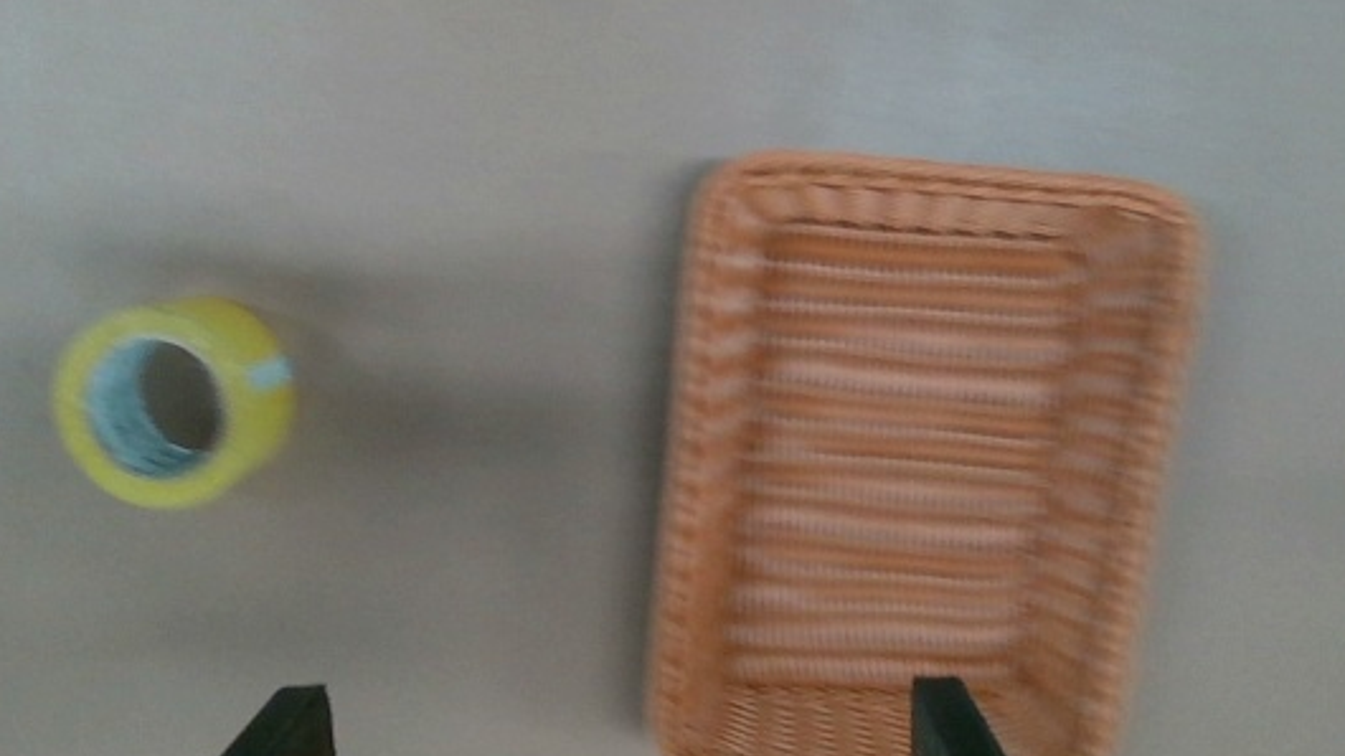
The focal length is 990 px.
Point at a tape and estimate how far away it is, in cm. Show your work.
Location: (133, 450)
Opposite edges: (156, 306), (193, 503)
Size in pixels = √((193 - 156)² + (503 - 306)²) = 200 px
True size ≈ 10.6 cm
Depth = focal length × true size / size in pixels = 990 × 10.6 / 200 = 52.5 cm
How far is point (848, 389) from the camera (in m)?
0.546
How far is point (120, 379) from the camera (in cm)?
53.8
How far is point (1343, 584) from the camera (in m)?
0.557
